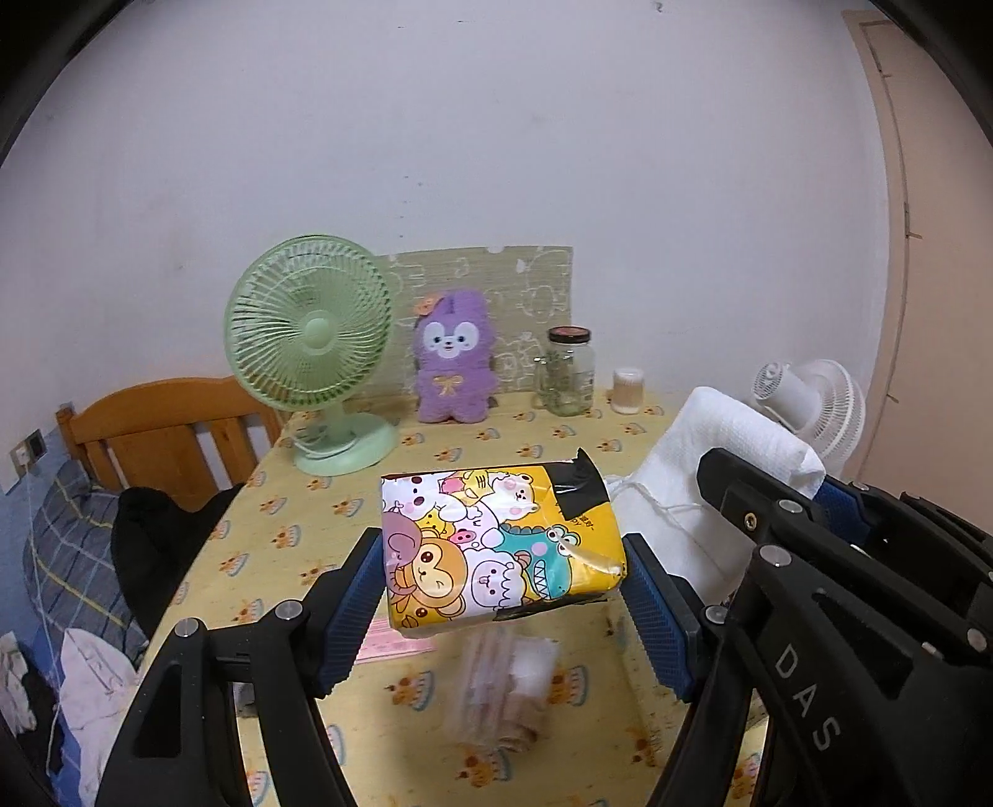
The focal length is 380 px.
Should I advise someone starting from the green fan to search to the right in the image for the cartoon-printed tissue pack?
Answer: Yes.
If you stood in front of the camera looking at it, would the green fan be on your right?
Answer: Yes.
If the camera may only move in a straight line, which of the cartoon-printed tissue pack or the purple plush is the longer trip to bump?
Answer: The purple plush.
Judging sizes from this photo as if everything were the same distance away, would you overestimate or underestimate the size of the green fan relative to the cartoon-printed tissue pack?
Answer: Underestimate.
After mirroring the image left-to-right, which would appear higher, the purple plush or the cartoon-printed tissue pack?
Answer: The purple plush.
In a depth visualization where nearer surfaces are drawn brighter, which would appear brighter, the green fan or the purple plush?
Answer: The green fan.
